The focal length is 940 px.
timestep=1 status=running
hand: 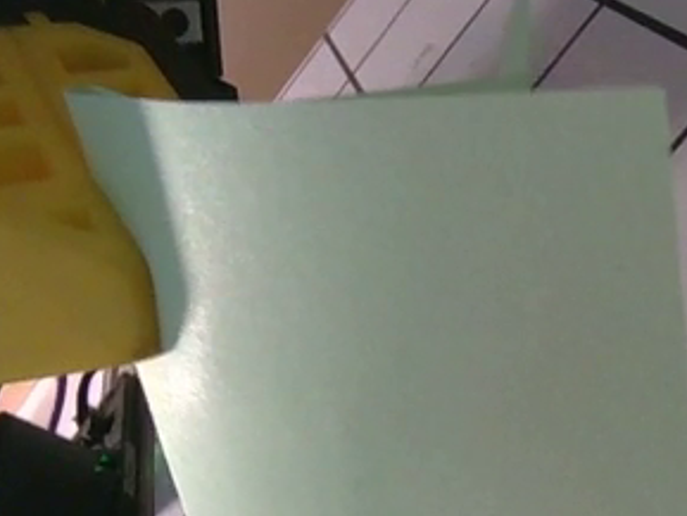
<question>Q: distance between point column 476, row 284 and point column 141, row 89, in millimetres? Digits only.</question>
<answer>99</answer>
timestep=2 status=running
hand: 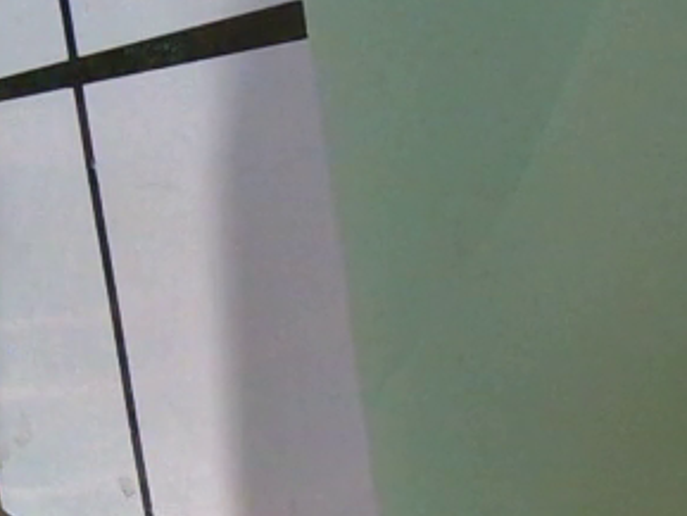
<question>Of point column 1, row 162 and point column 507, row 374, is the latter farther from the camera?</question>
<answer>no</answer>
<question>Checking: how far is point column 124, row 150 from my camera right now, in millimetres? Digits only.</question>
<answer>147</answer>
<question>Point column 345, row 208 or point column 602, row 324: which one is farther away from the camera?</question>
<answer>point column 345, row 208</answer>
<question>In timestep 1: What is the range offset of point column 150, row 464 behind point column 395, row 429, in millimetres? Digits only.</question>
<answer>394</answer>
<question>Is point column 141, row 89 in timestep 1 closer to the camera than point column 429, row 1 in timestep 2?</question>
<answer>no</answer>
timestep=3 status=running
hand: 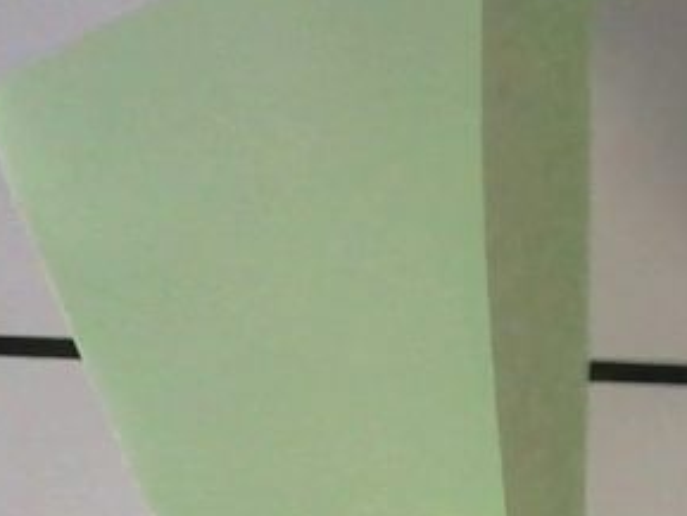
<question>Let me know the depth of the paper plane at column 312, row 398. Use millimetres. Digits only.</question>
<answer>168</answer>
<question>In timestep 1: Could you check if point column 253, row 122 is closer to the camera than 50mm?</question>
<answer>no</answer>
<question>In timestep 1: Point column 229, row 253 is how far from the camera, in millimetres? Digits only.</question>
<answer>110</answer>
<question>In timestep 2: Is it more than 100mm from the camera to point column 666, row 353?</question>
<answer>no</answer>
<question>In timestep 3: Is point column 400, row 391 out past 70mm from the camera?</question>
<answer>yes</answer>
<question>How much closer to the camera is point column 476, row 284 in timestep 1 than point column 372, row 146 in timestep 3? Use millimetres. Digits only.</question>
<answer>81</answer>
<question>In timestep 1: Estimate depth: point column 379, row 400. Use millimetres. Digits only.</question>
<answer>96</answer>
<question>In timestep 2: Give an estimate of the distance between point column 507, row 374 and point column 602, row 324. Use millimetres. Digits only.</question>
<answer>13</answer>
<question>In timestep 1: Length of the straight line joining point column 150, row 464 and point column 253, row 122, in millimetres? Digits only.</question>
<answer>419</answer>
